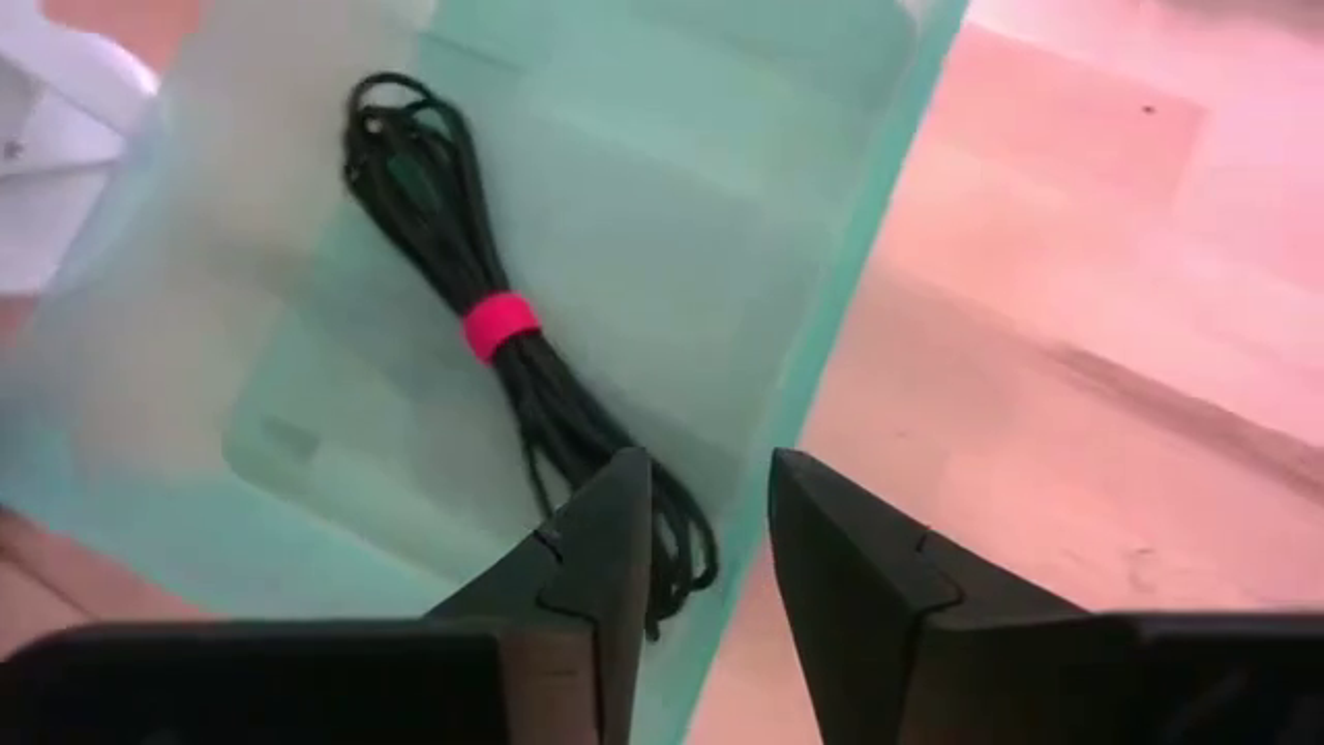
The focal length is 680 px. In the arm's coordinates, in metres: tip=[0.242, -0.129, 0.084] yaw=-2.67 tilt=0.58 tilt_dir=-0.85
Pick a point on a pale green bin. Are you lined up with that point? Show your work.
Pale green bin: pixel (685, 228)
Going straight down, the gripper lands at: (746, 497)
Error right in the picture ≈ -0.017 m
Error up in the picture ≈ 0.085 m
Picture right, in the arm's axes = (cos(yaw), sin(yaw)) = (cos(-2.67), sin(-2.67)) = (-0.891, -0.454)
Picture up, in the arm's axes = (-sin(yaw), cos(yaw)) = (0.454, -0.891)
Move = error right * picture right + error up * picture up = -0.017 * (-0.891, -0.454) + 0.085 * (0.454, -0.891) = (0.054, -0.068) m
Target = tip + move = (0.242, -0.129) + (0.054, -0.068) = (0.296, -0.197) m
Length of the move = sqrt(0.054^2 + (-0.068)^2) = 0.087 m
Lined up (within 0.02 m)? 0.087 >= 0.02, so no
